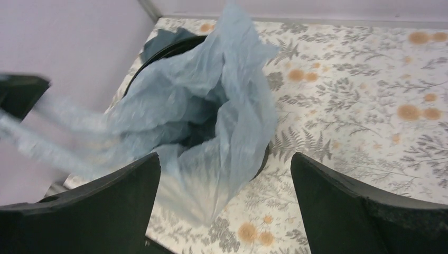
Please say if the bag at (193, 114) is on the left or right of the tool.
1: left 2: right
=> 1: left
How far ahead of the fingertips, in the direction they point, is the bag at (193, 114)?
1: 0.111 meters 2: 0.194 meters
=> 2: 0.194 meters
